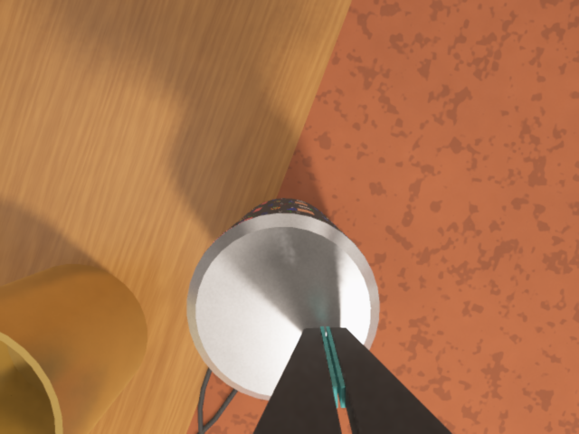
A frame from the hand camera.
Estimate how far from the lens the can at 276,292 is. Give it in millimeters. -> 137
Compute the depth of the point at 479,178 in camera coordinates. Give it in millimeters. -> 256
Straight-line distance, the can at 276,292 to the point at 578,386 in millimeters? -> 248
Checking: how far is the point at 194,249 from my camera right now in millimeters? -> 258
